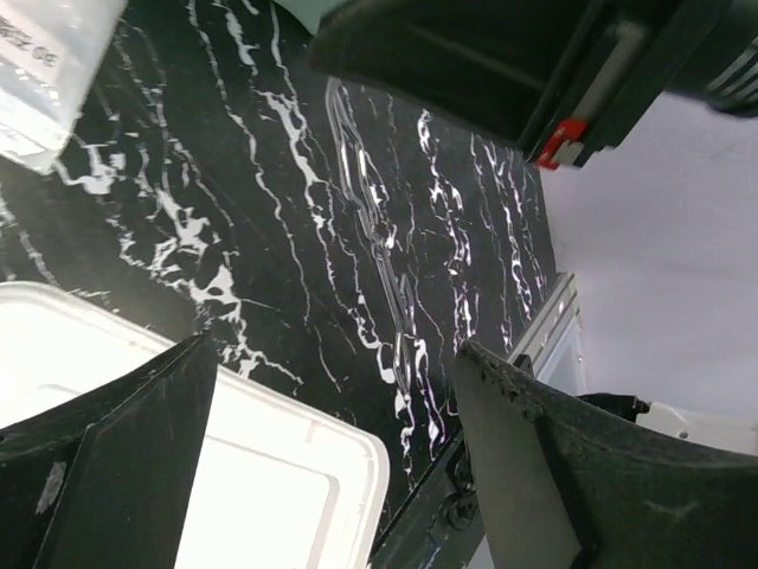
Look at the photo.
[request] What is the Euclidean distance from the gripper fingertips to the white lid at pixel (18, 346) in centimeters? A rough figure will do.
[reply] 13 cm.
